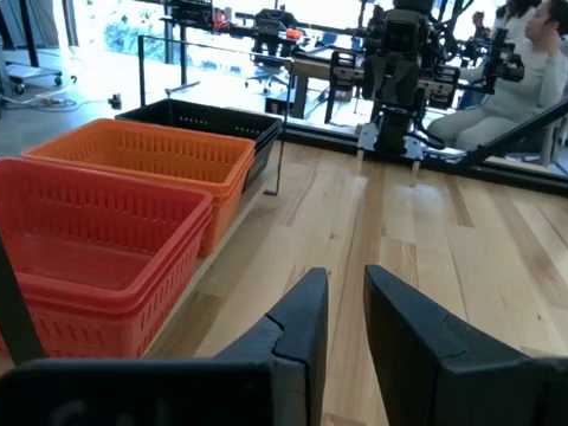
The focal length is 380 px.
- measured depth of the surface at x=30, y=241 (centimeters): 30.0
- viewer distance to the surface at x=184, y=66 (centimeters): 383.1
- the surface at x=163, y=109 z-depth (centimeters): 48.0
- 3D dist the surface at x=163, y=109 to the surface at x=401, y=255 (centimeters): 34.2
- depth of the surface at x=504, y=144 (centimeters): 69.3
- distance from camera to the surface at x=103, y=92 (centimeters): 423.7
